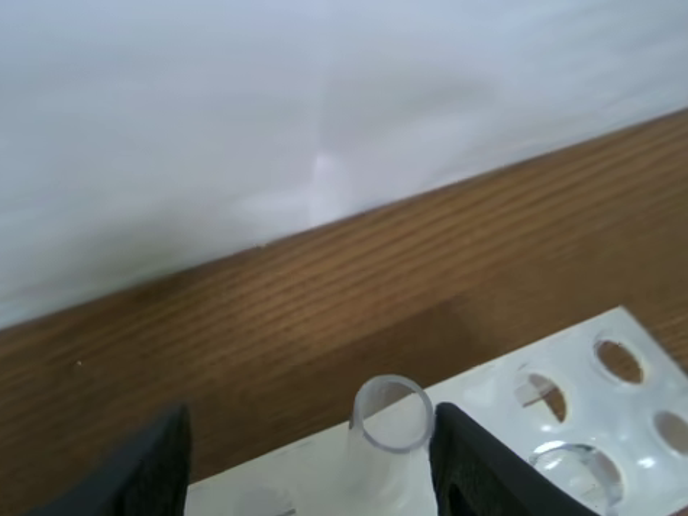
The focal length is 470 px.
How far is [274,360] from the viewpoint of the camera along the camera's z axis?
0.241 m

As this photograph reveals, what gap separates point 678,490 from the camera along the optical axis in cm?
13.1

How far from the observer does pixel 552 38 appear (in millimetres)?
269

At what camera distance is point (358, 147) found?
0.859ft

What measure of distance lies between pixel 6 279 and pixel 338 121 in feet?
0.607

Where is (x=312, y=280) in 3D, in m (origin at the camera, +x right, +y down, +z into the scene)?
(-0.019, 0.013, 0.273)

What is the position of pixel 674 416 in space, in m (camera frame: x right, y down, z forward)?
(0.096, 0.046, 0.144)

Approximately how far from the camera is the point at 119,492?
0.210 feet

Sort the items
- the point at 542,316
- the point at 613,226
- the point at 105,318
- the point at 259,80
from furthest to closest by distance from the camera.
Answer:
the point at 613,226 > the point at 542,316 > the point at 105,318 > the point at 259,80

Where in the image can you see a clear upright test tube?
(391, 416)

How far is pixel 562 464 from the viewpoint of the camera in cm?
13.3

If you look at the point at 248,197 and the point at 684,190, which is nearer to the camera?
the point at 248,197

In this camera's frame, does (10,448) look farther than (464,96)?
No

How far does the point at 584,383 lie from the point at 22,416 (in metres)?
0.242

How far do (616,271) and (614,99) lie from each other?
13.4 cm

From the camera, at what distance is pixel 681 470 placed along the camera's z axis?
13.3cm

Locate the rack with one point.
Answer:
[577, 412]

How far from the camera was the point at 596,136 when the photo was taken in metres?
0.369

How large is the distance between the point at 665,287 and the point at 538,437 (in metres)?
0.204
